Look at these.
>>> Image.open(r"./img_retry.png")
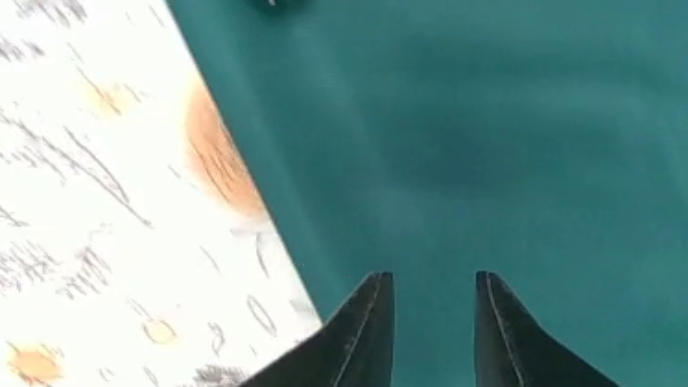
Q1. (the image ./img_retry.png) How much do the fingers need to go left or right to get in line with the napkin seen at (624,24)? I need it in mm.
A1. Centering the tool tip on the napkin seen at (624,24) calls for a sideways translation of 45mm to the right.

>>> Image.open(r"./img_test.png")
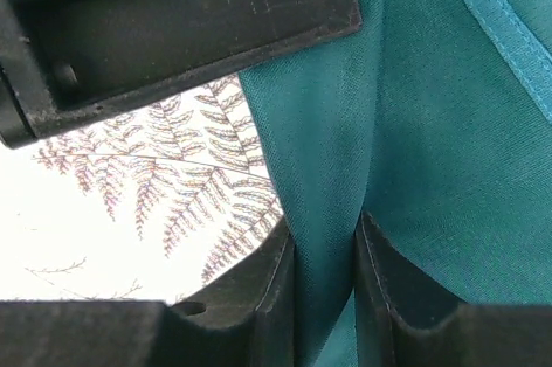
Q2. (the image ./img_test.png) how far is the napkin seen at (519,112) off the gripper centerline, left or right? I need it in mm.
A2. To be in line with the napkin seen at (519,112), the fingertips should slide 57mm to the right.

